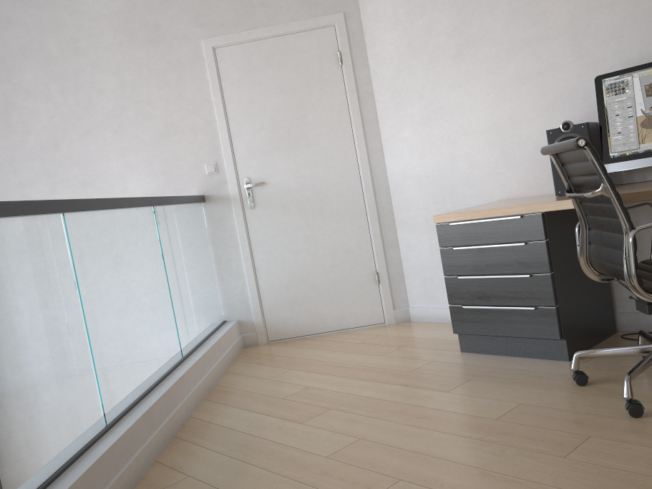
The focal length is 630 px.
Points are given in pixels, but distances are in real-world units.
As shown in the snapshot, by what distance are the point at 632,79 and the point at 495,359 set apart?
146 centimetres

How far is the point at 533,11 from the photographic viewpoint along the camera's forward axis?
131 inches

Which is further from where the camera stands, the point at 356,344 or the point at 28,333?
the point at 356,344

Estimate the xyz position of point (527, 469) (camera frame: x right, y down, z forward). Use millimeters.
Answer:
(626, 699, 1967)

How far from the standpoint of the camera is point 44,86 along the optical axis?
14.5 ft

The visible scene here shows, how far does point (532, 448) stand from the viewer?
2101mm

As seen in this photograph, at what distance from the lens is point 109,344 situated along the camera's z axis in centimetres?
261

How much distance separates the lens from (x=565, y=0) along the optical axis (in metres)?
3.19

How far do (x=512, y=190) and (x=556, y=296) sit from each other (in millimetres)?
906

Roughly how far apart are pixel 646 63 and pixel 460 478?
6.67 feet

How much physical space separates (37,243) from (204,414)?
1293mm

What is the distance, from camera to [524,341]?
10.1ft

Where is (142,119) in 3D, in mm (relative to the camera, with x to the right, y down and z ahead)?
(-1261, -863, 4390)

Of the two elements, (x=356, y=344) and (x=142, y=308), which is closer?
(x=142, y=308)

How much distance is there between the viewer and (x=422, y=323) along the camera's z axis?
13.9 feet

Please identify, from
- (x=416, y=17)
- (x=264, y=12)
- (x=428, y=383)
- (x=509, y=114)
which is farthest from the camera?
(x=264, y=12)

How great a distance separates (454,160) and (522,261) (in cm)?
110

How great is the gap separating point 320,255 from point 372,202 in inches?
19.9

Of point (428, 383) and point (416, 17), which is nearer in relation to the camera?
point (428, 383)

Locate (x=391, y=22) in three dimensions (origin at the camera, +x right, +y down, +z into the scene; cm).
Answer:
(42, -142, 405)

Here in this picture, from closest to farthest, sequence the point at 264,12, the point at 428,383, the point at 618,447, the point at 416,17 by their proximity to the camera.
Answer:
the point at 618,447, the point at 428,383, the point at 416,17, the point at 264,12

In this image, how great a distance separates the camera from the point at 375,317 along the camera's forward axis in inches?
173

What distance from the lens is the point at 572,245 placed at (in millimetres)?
2991
